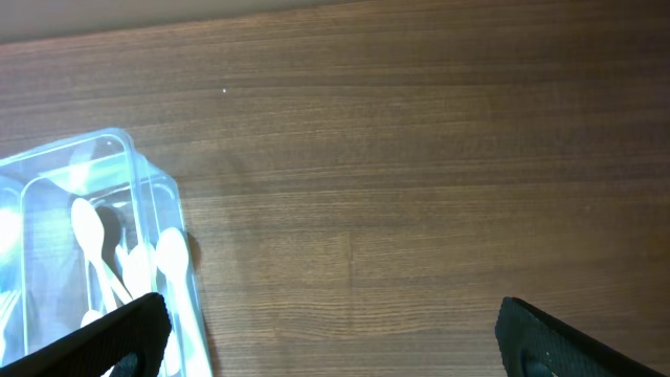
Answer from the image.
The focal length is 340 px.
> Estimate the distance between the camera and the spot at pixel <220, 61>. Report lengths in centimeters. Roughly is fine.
41
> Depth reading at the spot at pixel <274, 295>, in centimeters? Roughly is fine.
34
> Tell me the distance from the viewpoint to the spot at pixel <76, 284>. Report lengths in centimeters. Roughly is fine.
35
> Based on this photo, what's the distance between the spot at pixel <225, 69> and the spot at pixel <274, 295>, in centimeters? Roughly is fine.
27
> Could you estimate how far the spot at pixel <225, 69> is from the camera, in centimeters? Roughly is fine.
41
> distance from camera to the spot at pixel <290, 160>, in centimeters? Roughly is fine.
37
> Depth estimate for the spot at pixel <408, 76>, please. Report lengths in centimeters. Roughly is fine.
39
